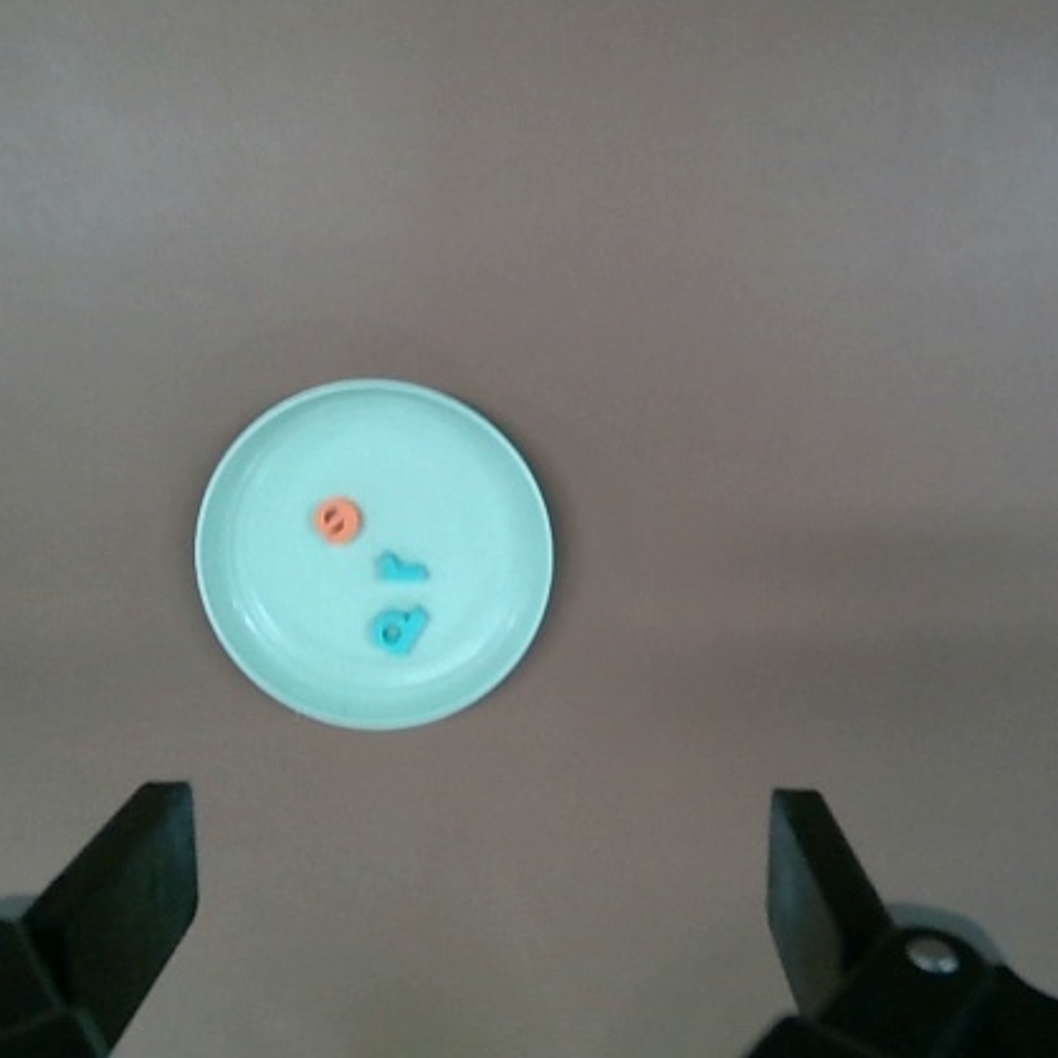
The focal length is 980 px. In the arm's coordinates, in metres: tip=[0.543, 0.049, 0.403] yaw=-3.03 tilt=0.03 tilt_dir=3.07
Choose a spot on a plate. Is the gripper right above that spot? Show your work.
Plate: at (373, 532)
Where the gripper would land: (506, 476)
Gap right in the picture ≈ -0.077 m
Gap up in the picture ≈ -0.033 m
Picture right, in the arm's axes = (cos(yaw), sin(yaw)) = (cos(-3.03), sin(-3.03)) = (-0.994, -0.111)
Picture up, in the arm's axes = (-sin(yaw), cos(yaw)) = (0.111, -0.994)
Move = gap right * picture right + gap up * picture up = -0.077 * (-0.994, -0.111) + (-0.033) * (0.111, -0.994) = (0.073, 0.041) m
Goal = tip + move = (0.543, 0.049) + (0.073, 0.041) = (0.616, 0.090) m
Length of the move = sqrt(0.073^2 + 0.041^2) = 0.084 m
Lined up (within 0.02 m)? 0.084 >= 0.02, so no
